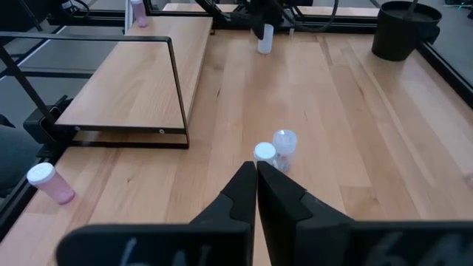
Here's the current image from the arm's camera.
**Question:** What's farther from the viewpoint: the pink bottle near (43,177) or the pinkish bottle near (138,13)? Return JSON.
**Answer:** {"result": "pinkish bottle"}

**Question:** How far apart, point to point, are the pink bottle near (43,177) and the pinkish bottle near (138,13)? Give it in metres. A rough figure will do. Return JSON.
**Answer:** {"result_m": 0.46}

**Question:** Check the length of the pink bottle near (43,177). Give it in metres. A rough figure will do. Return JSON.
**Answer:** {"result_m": 0.06}

